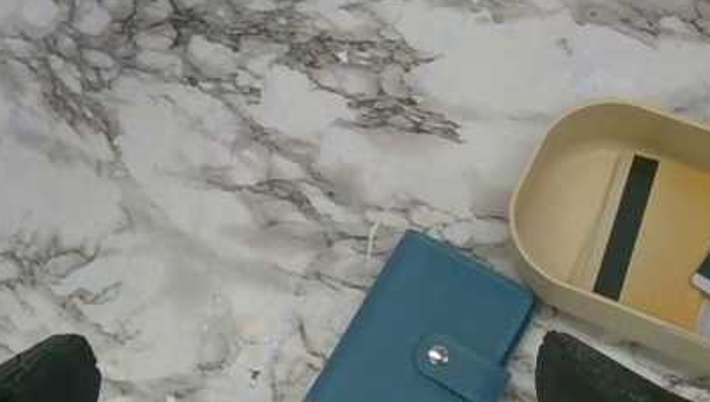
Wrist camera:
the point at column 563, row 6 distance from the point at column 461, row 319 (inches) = 8.0
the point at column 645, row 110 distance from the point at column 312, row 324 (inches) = 7.7
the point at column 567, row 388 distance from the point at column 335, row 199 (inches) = 12.0
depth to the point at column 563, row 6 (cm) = 45.7
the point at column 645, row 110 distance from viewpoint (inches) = 14.8
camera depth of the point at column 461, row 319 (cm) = 36.9
